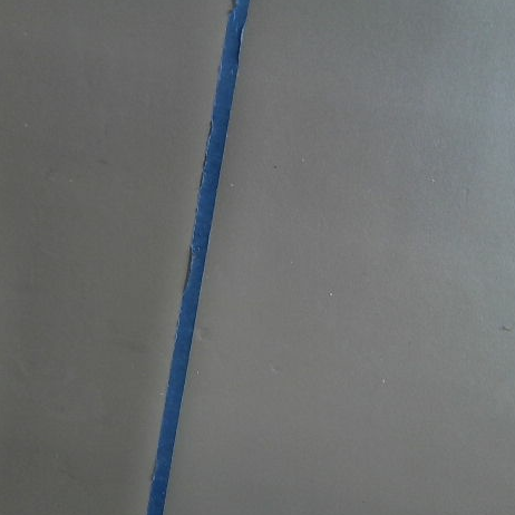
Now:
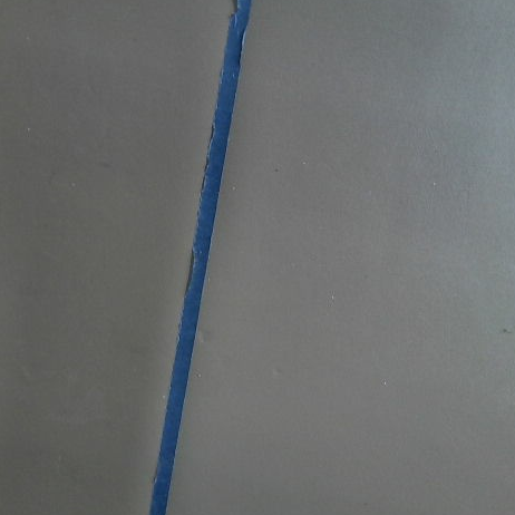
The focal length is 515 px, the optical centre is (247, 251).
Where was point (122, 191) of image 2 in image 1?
[119, 187]
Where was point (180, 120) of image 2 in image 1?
[178, 117]
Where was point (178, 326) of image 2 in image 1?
[176, 323]
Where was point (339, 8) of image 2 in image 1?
[338, 4]
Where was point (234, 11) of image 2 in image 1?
[233, 7]
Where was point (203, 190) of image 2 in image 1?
[201, 186]
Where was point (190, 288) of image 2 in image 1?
[188, 285]
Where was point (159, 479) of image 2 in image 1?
[157, 477]
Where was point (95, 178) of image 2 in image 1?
[93, 175]
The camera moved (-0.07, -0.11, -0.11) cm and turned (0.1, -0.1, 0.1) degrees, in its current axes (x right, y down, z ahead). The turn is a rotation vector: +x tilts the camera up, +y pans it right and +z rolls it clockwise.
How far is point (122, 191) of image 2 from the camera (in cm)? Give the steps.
In image 1: (119, 187)
Lens distortion: small
Corrected for the turn = (119, 187) rotated by (-0.1, 0.1, -0.1) degrees = (120, 188)
Parallax in y = 188 - 191 = -3 px, too small to triangulate
Depth ≈ 29.9 cm
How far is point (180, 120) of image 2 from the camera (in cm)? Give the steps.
In image 1: (178, 117)
Lens distortion: small
Corrected for the turn = (178, 117) rotated by (-0.1, 0.1, -0.1) degrees = (179, 118)
Parallax in y = 118 - 120 = -2 px, too small to triangulate
Depth ≈ 29.2 cm
